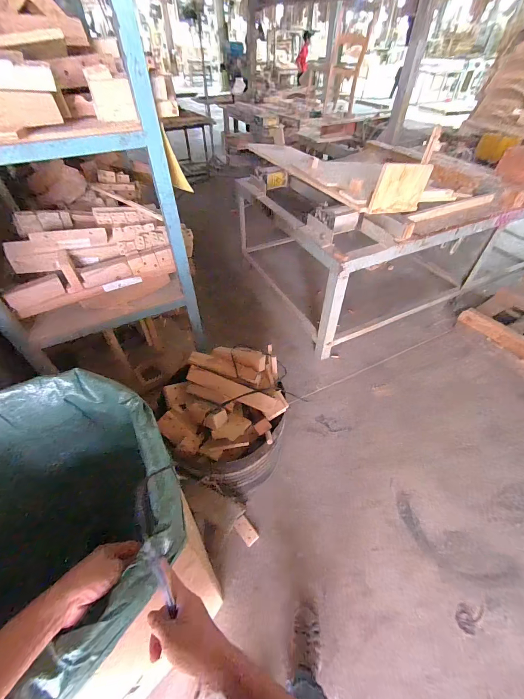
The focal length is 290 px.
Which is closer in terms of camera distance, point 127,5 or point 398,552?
point 127,5

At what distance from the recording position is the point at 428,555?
1.27 meters

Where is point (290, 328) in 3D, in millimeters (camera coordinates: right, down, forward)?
(231, -168, 2357)

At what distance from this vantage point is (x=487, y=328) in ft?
6.54

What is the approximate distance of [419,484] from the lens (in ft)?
5.00

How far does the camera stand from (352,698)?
1.01 metres

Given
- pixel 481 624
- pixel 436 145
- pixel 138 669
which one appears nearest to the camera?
pixel 138 669

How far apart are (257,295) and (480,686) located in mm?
2412

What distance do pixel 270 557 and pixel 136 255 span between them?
1458 mm

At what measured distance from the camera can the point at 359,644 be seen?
111.6 cm

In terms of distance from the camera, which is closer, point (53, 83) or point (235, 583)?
point (53, 83)

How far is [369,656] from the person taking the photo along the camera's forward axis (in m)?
1.10

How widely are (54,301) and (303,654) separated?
5.124 ft

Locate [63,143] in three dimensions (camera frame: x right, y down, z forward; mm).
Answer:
(-549, -571, 808)

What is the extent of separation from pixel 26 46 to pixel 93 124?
0.752 ft

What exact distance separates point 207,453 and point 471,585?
1188 mm

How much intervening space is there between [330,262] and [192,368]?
90.0 centimetres

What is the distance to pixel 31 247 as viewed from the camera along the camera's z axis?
1031 mm

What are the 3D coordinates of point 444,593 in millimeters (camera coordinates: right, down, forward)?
(750, 1000, 1198)

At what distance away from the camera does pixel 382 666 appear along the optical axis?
1.09m

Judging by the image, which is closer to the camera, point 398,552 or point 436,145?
point 398,552

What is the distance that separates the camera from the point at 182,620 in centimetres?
43.1

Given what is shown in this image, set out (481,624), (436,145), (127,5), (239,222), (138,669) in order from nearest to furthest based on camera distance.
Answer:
(127,5)
(138,669)
(481,624)
(436,145)
(239,222)
